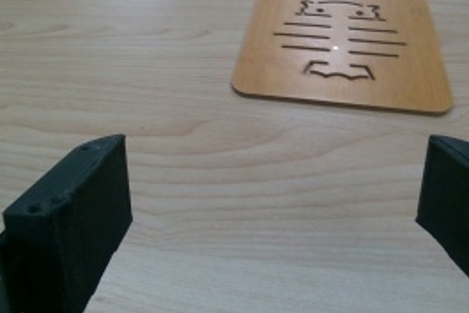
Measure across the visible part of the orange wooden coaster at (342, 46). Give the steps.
True size ≈ 13.8 cm
Edges: (245, 37), (439, 55)
Size in pixels = sqrt((439 - 245)^2 + (55 - 37)^2) = 195 px
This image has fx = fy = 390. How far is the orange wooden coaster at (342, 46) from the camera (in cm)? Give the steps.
Depth = focal length * true size / size in pixels = 390 * 13.8 / 195 = 27.6 cm
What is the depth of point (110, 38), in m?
0.302
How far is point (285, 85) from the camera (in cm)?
25.2
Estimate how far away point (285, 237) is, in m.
0.185
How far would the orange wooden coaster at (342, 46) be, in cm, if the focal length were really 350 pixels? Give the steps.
Depth = focal length * true size / size in pixels = 350 * 13.8 / 195 = 24.8 cm
